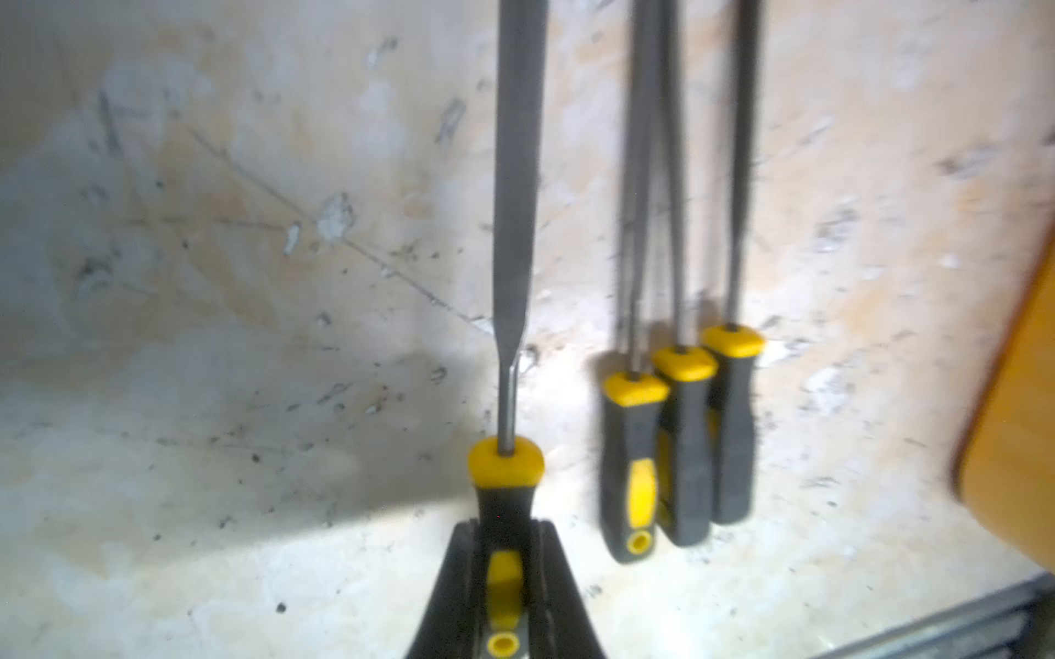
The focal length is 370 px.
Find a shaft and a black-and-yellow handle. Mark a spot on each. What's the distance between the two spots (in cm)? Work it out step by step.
Shaft: at (745, 67), depth ≈ 9.5 cm
Black-and-yellow handle: at (734, 346), depth ≈ 10.3 cm
Offset in the image plane ≈ 6.8 cm
Depth offset = 10.3 - 9.5 = 0.8 cm
Distance = √(offset in the image plane² + depth offset²) = √(6.8² + 0.8²) = 6.8 cm
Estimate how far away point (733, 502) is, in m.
0.113
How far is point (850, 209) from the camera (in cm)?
11.5
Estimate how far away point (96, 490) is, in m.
0.089
